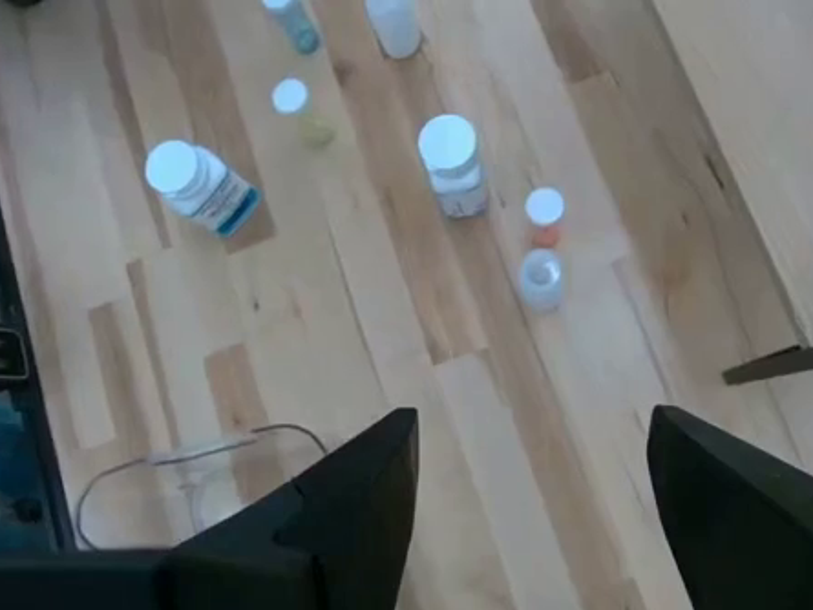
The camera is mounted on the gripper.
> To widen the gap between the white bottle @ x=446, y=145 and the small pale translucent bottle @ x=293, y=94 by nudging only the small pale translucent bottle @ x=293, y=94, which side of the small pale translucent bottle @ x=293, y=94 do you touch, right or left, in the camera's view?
Right.
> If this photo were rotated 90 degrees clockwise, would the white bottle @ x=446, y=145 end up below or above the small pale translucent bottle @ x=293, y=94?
Below.
